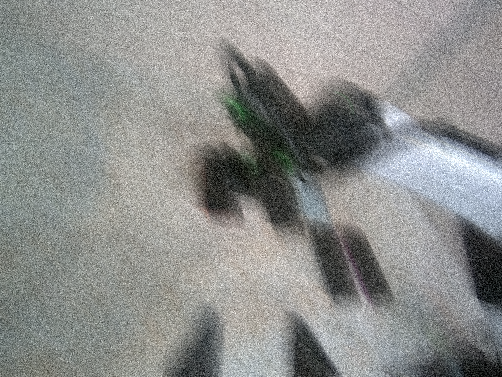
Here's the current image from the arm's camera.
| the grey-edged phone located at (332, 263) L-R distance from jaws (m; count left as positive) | -0.174 |
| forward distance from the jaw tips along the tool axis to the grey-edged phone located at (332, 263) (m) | 0.298 |
